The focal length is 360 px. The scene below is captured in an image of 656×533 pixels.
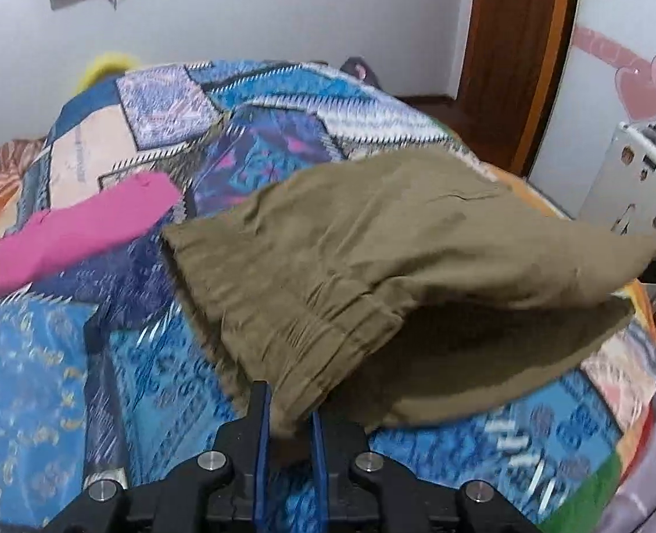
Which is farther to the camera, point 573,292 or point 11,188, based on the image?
point 11,188

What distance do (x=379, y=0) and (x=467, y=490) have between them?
2.14 meters

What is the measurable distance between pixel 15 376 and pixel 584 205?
1303 millimetres

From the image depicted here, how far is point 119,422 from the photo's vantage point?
0.18m

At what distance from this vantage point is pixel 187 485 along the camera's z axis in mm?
60

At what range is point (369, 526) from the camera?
59 mm

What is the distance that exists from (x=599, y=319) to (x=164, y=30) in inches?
65.28

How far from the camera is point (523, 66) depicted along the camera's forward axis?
165.6cm

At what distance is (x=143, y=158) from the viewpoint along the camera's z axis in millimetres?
509

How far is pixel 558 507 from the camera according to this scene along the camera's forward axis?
9.9 centimetres

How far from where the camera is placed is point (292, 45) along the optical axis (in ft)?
5.00

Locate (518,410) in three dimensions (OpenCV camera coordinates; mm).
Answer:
(90, 63, 138)

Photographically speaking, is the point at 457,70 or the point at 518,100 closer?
the point at 518,100

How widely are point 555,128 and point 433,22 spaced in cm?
119.2

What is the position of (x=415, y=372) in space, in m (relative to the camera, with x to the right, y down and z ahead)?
(0.039, 0.046, 0.150)

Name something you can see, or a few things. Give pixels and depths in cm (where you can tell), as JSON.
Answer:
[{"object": "patchwork bedspread", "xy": [17, 394], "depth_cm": 17.4}, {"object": "folded pink garment", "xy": [81, 231], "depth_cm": 32.7}, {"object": "white appliance", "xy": [651, 202]}]

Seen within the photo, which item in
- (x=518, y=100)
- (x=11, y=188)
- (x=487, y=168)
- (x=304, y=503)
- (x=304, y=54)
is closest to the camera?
(x=304, y=503)

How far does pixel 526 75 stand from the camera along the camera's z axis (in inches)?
65.44
